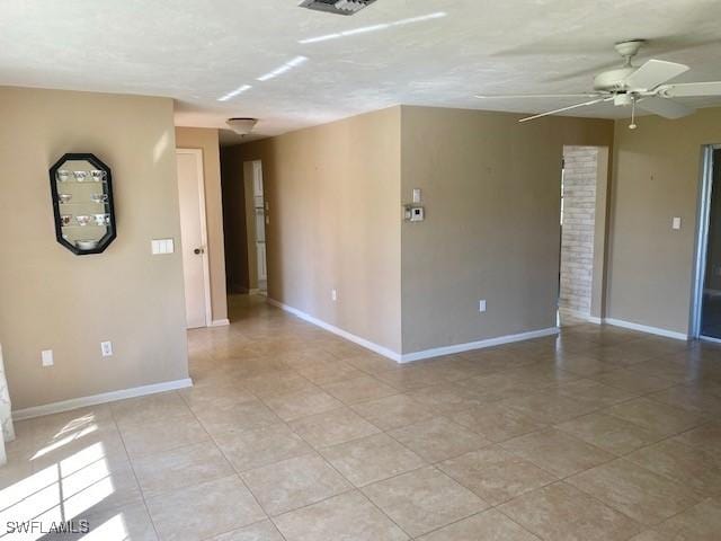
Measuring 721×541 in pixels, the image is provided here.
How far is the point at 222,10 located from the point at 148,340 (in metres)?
2.84

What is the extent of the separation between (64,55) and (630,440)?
3972mm

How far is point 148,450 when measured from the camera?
333cm

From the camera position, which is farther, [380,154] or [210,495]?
[380,154]

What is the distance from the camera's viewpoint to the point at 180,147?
19.6 feet

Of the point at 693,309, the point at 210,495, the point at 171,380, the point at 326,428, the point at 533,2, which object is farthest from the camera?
the point at 693,309

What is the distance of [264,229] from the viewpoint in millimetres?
8062

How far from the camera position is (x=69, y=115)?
3.80 metres

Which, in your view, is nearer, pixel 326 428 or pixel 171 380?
pixel 326 428

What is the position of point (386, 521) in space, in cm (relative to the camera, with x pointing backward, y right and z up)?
(-258, 13, -120)

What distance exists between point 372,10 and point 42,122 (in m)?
2.71

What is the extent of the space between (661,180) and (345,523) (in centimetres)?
496

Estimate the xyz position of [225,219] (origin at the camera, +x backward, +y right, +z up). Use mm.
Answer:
(-9039, -2265, 863)

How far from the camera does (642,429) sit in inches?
138

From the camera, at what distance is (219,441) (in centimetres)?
344

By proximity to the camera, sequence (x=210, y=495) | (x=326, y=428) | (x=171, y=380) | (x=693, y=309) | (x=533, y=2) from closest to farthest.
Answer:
1. (x=533, y=2)
2. (x=210, y=495)
3. (x=326, y=428)
4. (x=171, y=380)
5. (x=693, y=309)

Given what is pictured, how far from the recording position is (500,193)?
5320mm

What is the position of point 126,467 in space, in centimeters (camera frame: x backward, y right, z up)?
(-312, -136, -114)

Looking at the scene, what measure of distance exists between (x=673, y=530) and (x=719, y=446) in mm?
1104

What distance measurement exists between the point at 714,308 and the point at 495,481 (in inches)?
156

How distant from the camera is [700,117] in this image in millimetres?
5254

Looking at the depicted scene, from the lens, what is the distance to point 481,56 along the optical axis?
3.01 m

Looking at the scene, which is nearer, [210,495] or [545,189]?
[210,495]
